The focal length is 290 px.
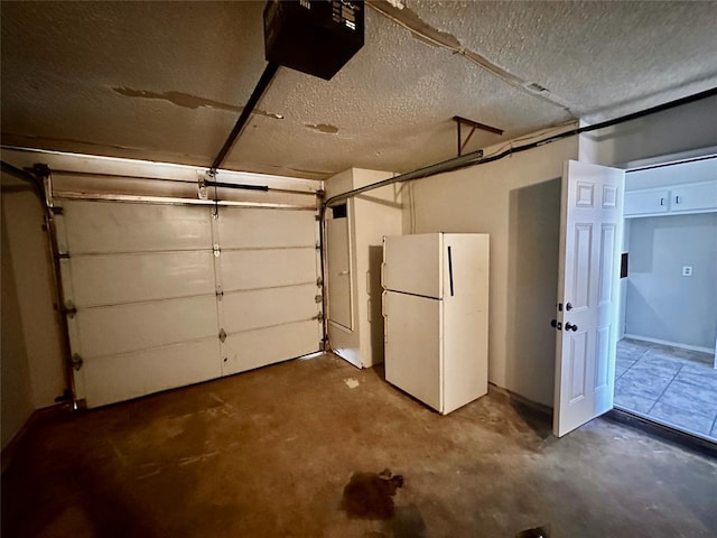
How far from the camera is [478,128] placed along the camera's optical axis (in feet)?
7.78

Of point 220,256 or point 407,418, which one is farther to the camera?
point 220,256

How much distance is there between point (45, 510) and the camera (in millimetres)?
1763

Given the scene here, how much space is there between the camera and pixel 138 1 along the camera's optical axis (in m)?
1.08

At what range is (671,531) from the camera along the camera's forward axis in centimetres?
150

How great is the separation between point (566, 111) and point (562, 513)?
2.64 metres

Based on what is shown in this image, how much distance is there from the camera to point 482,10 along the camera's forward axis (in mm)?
1160

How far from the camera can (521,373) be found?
2744 mm

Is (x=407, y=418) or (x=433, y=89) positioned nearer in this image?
(x=433, y=89)

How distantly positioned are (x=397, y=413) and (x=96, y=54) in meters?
3.13

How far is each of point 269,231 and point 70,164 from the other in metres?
1.95

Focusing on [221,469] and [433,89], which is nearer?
[433,89]

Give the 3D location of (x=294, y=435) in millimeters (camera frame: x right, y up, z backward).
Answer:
(-544, -1405, -2412)

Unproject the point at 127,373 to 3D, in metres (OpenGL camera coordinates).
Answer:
(-2.45, -1.11, -3.02)

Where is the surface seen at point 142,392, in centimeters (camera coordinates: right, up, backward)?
(-234, -134, -310)

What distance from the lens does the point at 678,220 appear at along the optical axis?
402cm

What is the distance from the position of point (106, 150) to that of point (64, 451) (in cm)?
260

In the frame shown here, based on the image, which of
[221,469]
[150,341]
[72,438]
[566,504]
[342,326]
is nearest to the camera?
[566,504]

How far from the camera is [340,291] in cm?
396

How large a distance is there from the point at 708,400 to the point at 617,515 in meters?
2.11

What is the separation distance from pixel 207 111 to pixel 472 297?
2.62 meters

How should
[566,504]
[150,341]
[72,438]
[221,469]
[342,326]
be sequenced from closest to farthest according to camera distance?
[566,504] → [221,469] → [72,438] → [150,341] → [342,326]

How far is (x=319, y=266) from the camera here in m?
4.19
